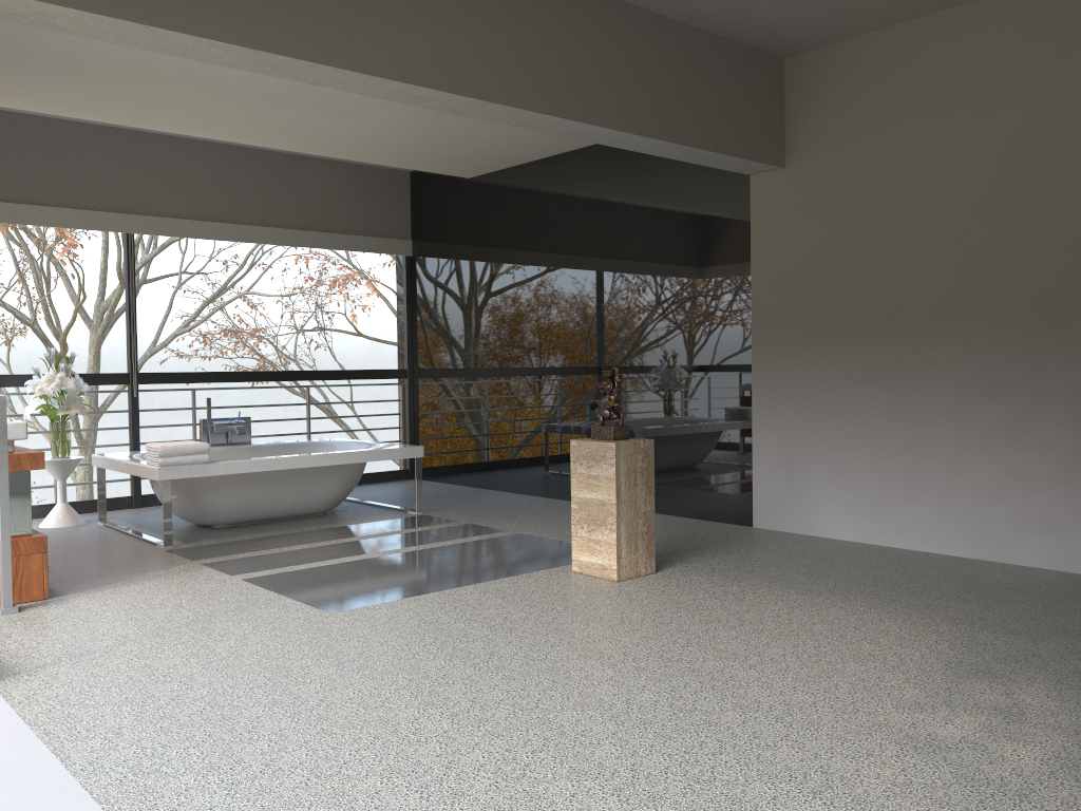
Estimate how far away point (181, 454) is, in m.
5.843
